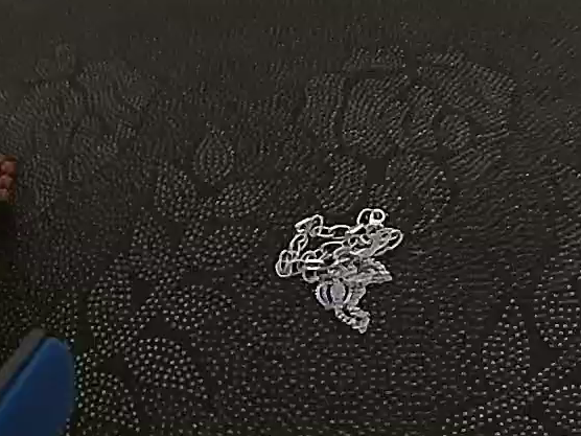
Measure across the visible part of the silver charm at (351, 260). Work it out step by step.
Actual size ≈ 4.0 cm
Opposite edges: (294, 230), (388, 280)
Size in pixels = √((388 - 294)² + (280 - 230)²) = 106 px
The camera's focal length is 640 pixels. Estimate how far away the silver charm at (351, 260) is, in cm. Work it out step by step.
Distance from the camera = focal length · actual size / size in pixels = 640 · 4.0 / 106 = 24.2 cm
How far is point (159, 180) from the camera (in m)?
0.257
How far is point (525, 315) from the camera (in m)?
0.213
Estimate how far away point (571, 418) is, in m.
0.188
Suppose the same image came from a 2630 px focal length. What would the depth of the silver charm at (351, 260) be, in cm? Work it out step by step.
Distance from the camera = focal length · actual size / size in pixels = 2630 · 4.0 / 106 = 99.2 cm
